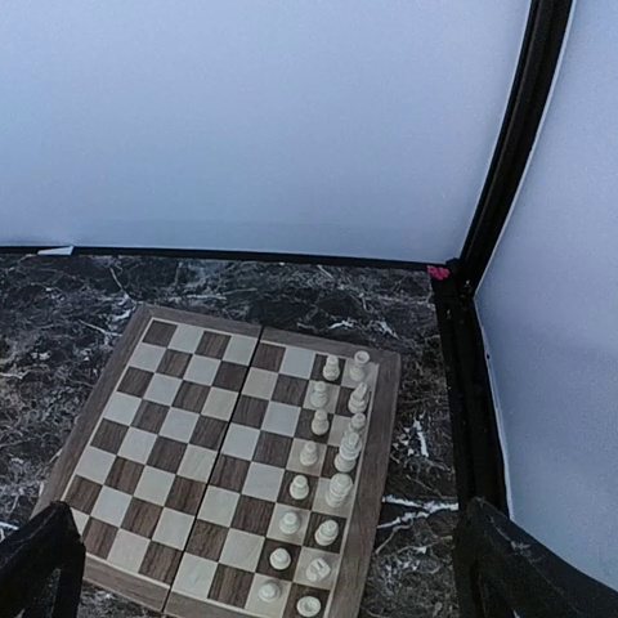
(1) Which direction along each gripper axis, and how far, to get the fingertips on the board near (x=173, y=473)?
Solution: Left by 0.080 meters; down by 0.191 meters; forward by 0.197 meters
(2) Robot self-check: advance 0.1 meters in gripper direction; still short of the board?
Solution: Yes
